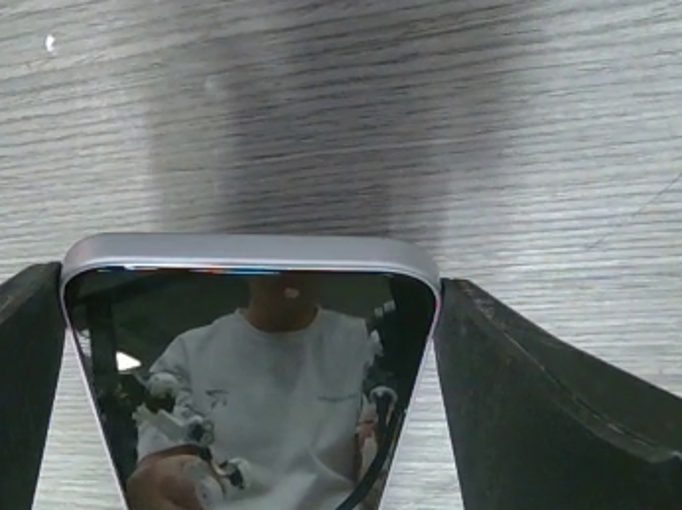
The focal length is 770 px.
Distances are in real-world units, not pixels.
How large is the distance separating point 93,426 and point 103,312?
4.51 inches

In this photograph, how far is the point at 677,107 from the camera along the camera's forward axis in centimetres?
16.1

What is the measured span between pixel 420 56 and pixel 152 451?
0.105m

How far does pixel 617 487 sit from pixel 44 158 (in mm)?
159

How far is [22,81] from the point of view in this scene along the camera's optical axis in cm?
17.9

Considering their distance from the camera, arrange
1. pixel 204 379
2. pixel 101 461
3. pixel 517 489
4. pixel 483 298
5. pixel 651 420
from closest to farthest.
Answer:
pixel 651 420, pixel 517 489, pixel 483 298, pixel 204 379, pixel 101 461

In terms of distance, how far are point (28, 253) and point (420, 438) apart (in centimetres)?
12.1

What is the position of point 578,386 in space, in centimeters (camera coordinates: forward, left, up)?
(9.4, -2.7, -1.5)

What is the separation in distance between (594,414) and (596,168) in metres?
0.097

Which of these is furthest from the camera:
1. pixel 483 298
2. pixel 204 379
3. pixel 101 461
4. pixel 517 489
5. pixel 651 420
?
pixel 101 461

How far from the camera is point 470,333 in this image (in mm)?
128

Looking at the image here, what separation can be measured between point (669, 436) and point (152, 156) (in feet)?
0.457

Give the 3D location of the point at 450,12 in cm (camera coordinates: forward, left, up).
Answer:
(15.6, -2.2, 4.9)

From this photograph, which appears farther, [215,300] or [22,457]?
[215,300]

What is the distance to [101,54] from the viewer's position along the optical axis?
0.172 meters

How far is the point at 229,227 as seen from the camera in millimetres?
193

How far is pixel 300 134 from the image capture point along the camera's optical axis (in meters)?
0.176

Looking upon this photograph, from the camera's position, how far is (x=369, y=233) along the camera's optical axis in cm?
18.8

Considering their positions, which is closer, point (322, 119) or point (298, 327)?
point (298, 327)

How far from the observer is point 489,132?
0.170m

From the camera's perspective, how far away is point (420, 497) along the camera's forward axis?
236 mm

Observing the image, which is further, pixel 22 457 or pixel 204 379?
pixel 204 379

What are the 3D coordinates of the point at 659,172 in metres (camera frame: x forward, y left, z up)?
(0.169, -0.067, 0.018)
